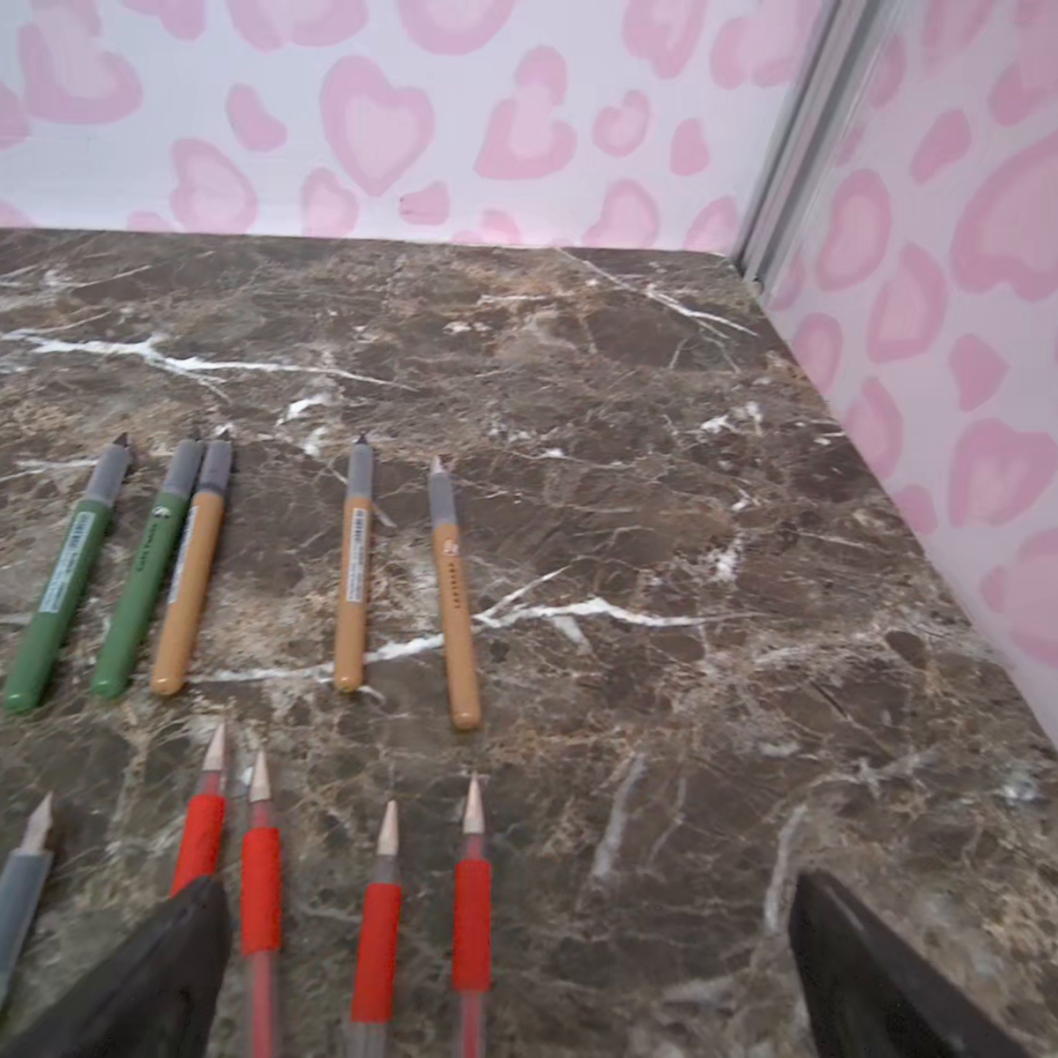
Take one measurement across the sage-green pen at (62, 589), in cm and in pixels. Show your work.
Actual size ≈ 11.9 cm
Endpoints: (14, 711), (125, 434)
Apparent size = √((125 − 14)² + (711 − 434)²) = 298 px
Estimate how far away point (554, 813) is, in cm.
19.5
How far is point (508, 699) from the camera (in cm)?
21.7
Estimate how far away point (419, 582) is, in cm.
24.4
